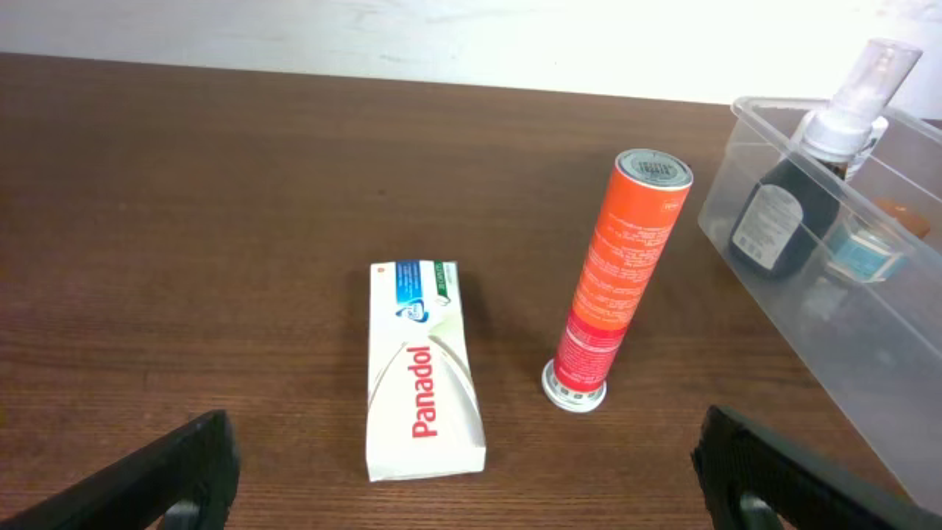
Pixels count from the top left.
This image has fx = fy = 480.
The white Panadol box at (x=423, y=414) sits 12.1 centimetres from the gripper's fingertips.
In this image, the white cap at (x=839, y=127) sits on the gripper's right.
The fingertips would come level with the white cap at (x=839, y=127) after a forward move of 21.3 centimetres.
